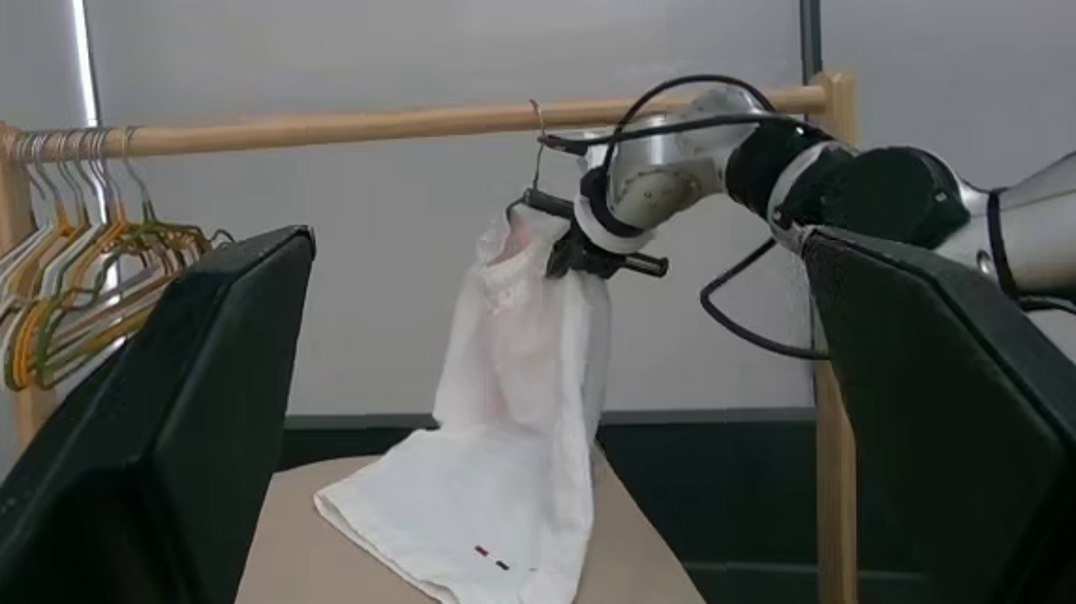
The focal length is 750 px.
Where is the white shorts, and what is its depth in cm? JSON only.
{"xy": [517, 473], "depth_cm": 61.3}
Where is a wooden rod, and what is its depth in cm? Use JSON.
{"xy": [337, 126], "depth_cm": 70.9}
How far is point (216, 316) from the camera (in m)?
0.073
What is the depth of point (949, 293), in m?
0.076
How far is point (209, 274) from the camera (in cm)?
8.0
